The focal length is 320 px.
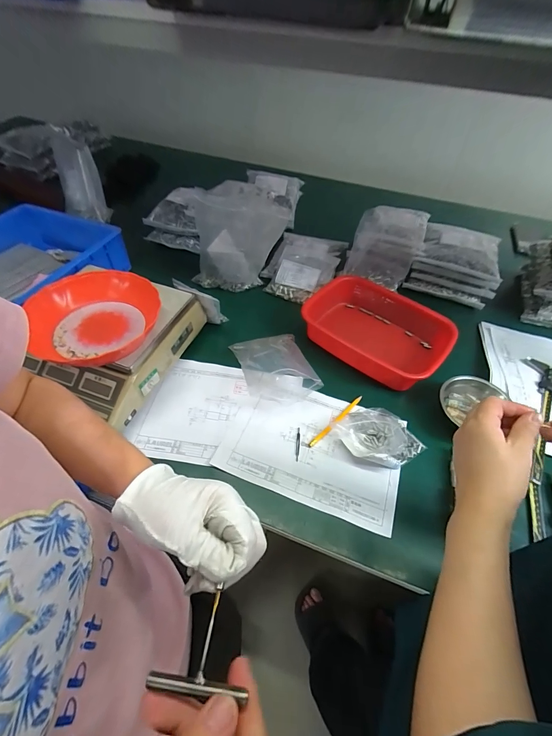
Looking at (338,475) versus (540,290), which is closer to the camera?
(338,475)

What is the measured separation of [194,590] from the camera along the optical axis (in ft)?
0.766

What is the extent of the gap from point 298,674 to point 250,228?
3.730ft

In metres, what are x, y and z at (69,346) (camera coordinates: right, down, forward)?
(-0.327, -0.034, 0.514)

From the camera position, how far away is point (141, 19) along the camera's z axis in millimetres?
382

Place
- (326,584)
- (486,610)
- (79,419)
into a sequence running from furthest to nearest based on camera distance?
(326,584), (79,419), (486,610)

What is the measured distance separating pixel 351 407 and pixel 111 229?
25.35 inches

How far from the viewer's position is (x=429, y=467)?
0.536 metres

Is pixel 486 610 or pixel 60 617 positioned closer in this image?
pixel 60 617

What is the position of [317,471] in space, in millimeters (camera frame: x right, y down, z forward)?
(68, 170, 534)

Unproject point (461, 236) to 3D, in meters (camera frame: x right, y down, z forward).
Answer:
(0.433, -0.306, 0.753)

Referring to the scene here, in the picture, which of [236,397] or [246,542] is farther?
[236,397]

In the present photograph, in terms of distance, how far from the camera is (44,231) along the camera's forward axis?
772 millimetres

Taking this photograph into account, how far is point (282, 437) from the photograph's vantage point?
567 mm

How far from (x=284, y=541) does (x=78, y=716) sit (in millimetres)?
983

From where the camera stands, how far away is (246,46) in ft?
1.316

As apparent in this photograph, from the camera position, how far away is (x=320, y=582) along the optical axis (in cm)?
102.8

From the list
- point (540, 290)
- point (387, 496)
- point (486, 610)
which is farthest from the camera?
point (540, 290)

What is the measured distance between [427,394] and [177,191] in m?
0.760

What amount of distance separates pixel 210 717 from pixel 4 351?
0.269m

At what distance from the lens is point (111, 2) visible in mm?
388

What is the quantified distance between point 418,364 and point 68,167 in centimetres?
96.2

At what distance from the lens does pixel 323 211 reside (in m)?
1.079
